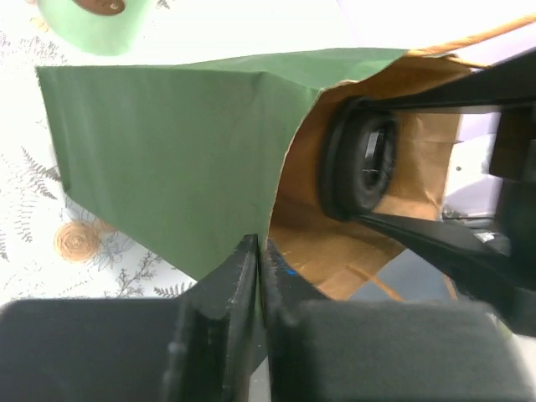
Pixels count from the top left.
<question>The green paper bag at pixel (172, 151) sideways from the fingers: how far?</question>
<answer>4.5 cm to the left.</answer>
<question>Give the depth of the green paper bag at pixel (172, 151) relative to the camera.</question>
<answer>16.9 cm.</answer>
